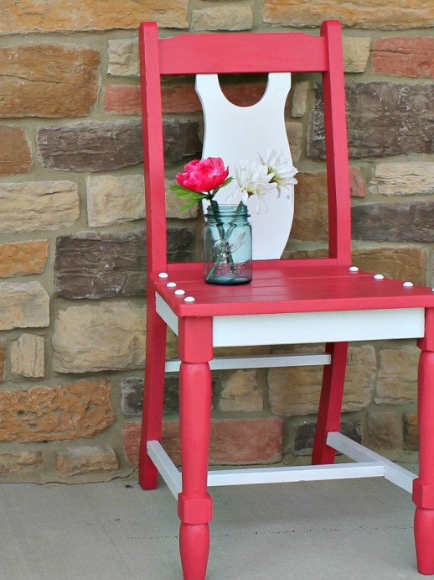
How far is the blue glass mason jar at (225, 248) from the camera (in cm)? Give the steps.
Opposite edges: (227, 204), (228, 285)
Physical size ~ 13.3 cm
Apparent size = sqrt((228 - 227)**2 + (285 - 204)**2) = 81 px
Focal length ~ 2090 px
Distance from the camera = focal length * physical size / apparent size = 2090 * 13.3 / 81 = 343.2 cm
